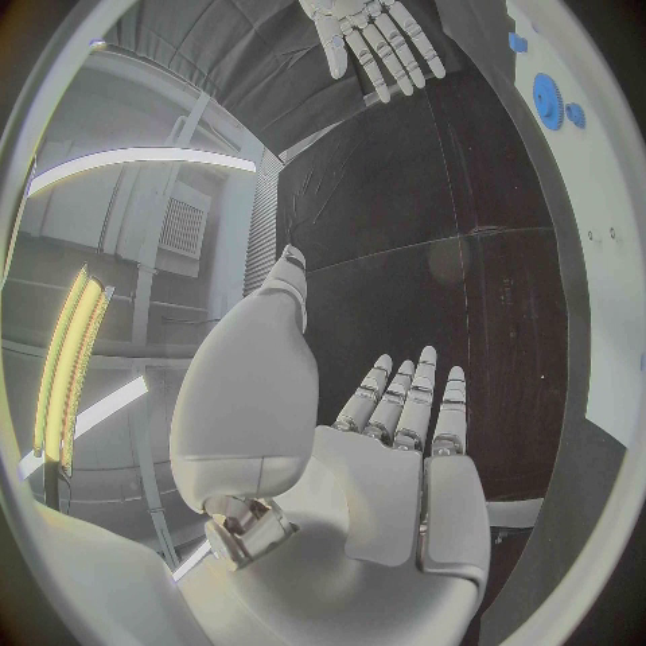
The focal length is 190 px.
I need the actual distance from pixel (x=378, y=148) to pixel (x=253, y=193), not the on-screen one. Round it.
55 inches
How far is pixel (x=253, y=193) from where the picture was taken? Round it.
64 inches
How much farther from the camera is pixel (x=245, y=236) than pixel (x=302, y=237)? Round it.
21 inches
